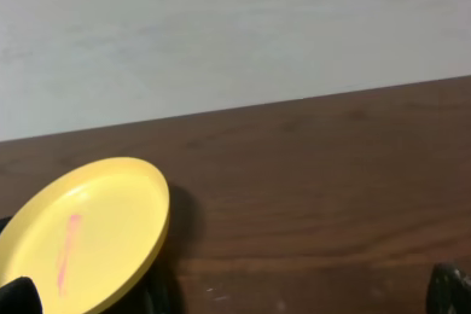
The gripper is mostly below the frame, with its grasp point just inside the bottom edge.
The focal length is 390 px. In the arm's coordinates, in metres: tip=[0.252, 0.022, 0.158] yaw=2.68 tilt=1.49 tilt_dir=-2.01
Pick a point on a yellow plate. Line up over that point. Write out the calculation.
Yellow plate: at (79, 240)
Spot straight below the gripper: below the image
Offset right in the image ≈ -0.166 m
Offset up in the image ≈ 0.218 m
Image right, in the arm's axes = (cos(yaw), sin(yaw)) = (cos(2.68), sin(2.68)) = (-0.895, 0.445)
Image up, in the arm's axes = (-sin(yaw), cos(yaw)) = (-0.445, -0.895)
Move = offset right · image right + offset up · image up = -0.166 · (-0.895, 0.445) + 0.218 · (-0.445, -0.895) = (0.052, -0.269) m
New position = tip + move = (0.252, 0.022) + (0.052, -0.269) = (0.304, -0.247) m
Length of the move = √(0.052² + (-0.269)²) = 0.274 m
Lined up to begin with (within 0.02 m)? 0.274 ≥ 0.02, so no
